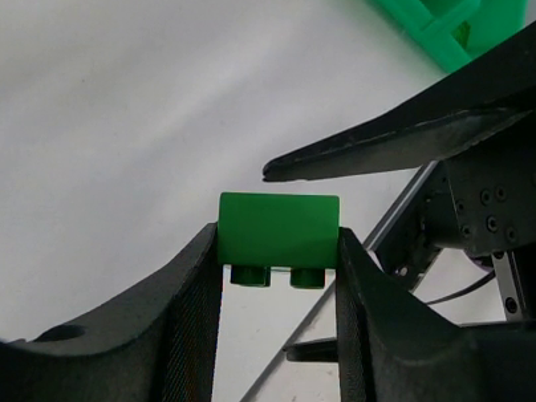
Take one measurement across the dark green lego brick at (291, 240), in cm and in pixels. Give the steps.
Actual size ≈ 3.0 cm
Edges: (218, 238), (338, 242)
Size in the image = √((338 − 218)² + (242 − 238)²) = 120 px
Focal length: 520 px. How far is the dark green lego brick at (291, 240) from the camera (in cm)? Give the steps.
Depth = focal length × actual size / size in the image = 520 × 3.0 / 120 = 13.0 cm
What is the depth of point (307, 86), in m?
0.475
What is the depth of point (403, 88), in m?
0.585
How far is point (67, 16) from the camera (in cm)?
32.1
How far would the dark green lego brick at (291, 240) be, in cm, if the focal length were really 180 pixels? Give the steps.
Depth = focal length × actual size / size in the image = 180 × 3.0 / 120 = 4.5 cm
